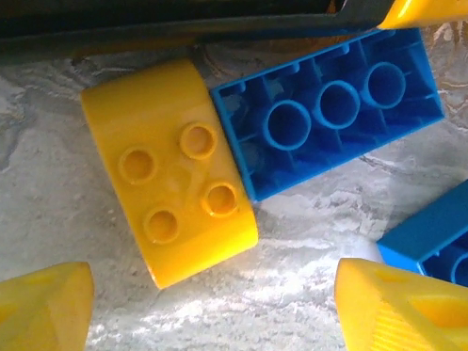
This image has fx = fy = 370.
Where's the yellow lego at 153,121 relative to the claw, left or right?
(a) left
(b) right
a
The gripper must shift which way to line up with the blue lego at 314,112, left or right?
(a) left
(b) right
b
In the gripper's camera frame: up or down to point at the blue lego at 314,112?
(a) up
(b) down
a
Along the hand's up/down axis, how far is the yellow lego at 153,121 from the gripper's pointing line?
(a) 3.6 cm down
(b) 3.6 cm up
b
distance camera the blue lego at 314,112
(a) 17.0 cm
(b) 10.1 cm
b
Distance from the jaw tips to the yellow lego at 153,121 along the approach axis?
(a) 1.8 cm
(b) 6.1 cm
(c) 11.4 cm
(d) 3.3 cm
a
